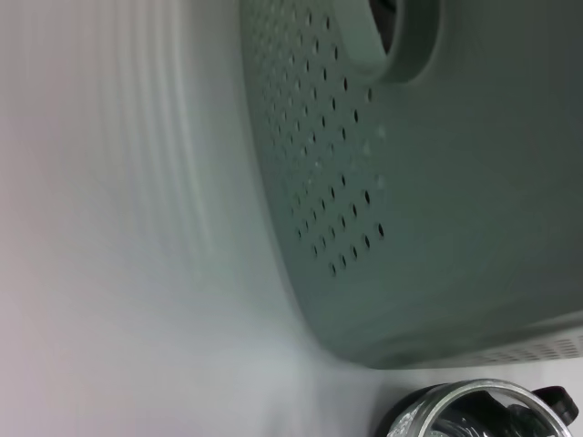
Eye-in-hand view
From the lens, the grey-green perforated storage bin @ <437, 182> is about 5.0 inches away.
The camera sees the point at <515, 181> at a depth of 4.1 inches.
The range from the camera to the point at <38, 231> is 8.9 inches.
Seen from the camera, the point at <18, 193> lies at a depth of 9.0 inches.
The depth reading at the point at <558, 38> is 3.5 inches.
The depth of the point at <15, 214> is 8.9 inches.
